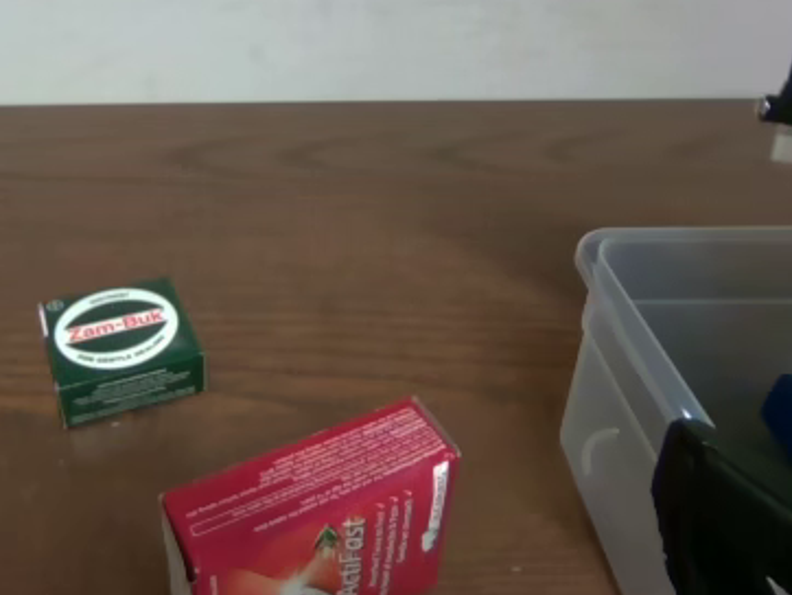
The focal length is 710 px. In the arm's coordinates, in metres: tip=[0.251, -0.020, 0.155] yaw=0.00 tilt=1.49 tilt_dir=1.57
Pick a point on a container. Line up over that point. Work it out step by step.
Container: at (714, 298)
Where the gripper would land: below the image
Offset right in the image ≈ 0.171 m
Offset up in the image ≈ 0.163 m
Image right, in the arm's axes = (cos(yaw), sin(yaw)) = (cos(0.00), sin(0.00)) = (1.000, 0.000)
Image up, in the arm's axes = (-sin(yaw), cos(yaw)) = (0.000, 1.000)
Move = offset right * image right + offset up * image up = 0.171 * (1.000, 0.000) + 0.163 * (0.000, 1.000) = (0.171, 0.163) m
Target = tip + move = (0.251, -0.020) + (0.171, 0.163) = (0.422, 0.143) m
Length of the move = sqrt(0.171^2 + 0.163^2) = 0.236 m
Lined up to begin with (within 0.02 m)? 0.236 >= 0.02, so no
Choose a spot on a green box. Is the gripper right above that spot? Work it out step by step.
Green box: at (125, 353)
Where the gripper would land: below the image
Offset right in the image ≈ -0.072 m
Offset up in the image ≈ 0.172 m
Image right, in the arm's axes = (cos(yaw), sin(yaw)) = (cos(0.00), sin(0.00)) = (1.000, 0.000)
Image up, in the arm's axes = (-sin(yaw), cos(yaw)) = (0.000, 1.000)
Move = offset right * image right + offset up * image up = -0.072 * (1.000, 0.000) + 0.172 * (0.000, 1.000) = (-0.072, 0.172) m
Target = tip + move = (0.251, -0.020) + (-0.072, 0.172) = (0.179, 0.152) m
Length of the move = sqrt((-0.072)^2 + 0.172^2) = 0.186 m
Lined up (within 0.02 m)? 0.186 >= 0.02, so no
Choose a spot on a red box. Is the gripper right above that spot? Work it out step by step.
Red box: at (309, 526)
Where the gripper would land: below the image
Offset right in the image ≈ 0.007 m
Offset up in the image ≈ 0.058 m
Image right, in the arm's axes = (cos(yaw), sin(yaw)) = (cos(0.00), sin(0.00)) = (1.000, 0.000)
Image up, in the arm's axes = (-sin(yaw), cos(yaw)) = (0.000, 1.000)
Move = offset right * image right + offset up * image up = 0.007 * (1.000, 0.000) + 0.058 * (0.000, 1.000) = (0.007, 0.058) m
Target = tip + move = (0.251, -0.020) + (0.007, 0.058) = (0.258, 0.038) m
Length of the move = sqrt(0.007^2 + 0.058^2) = 0.058 m
Lined up (within 0.02 m)? 0.058 >= 0.02, so no
